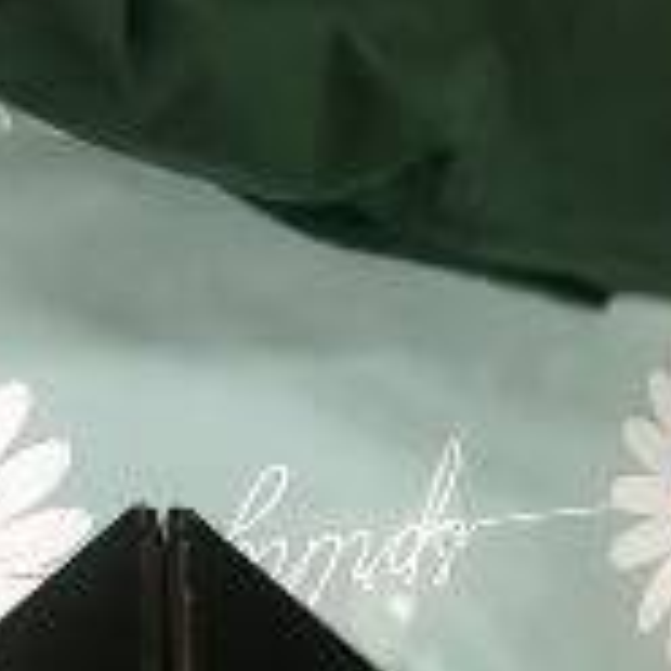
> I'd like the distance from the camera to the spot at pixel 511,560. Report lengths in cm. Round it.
42 cm
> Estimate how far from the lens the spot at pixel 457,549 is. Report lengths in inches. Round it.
16 in
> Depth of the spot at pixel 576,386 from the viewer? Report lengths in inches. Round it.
17 in
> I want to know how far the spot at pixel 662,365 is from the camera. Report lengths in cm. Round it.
46 cm
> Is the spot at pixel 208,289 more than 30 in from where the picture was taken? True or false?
False
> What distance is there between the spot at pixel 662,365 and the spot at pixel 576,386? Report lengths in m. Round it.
0.04 m
